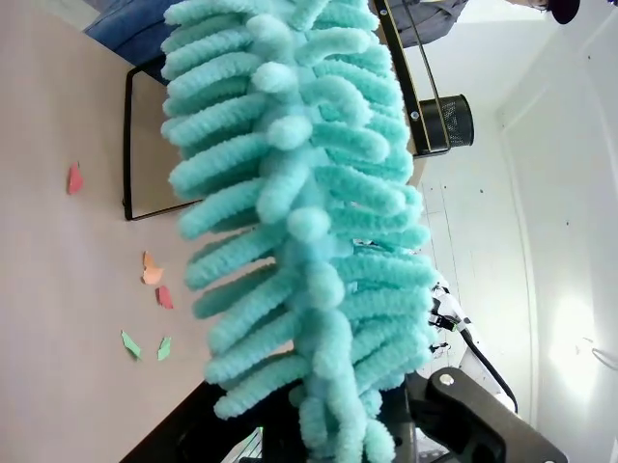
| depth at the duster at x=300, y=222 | 0.07 m |
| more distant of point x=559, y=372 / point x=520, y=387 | point x=520, y=387 |
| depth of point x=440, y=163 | 3.64 m |
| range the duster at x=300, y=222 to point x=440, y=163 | 3.94 m |
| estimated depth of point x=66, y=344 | 0.26 m |
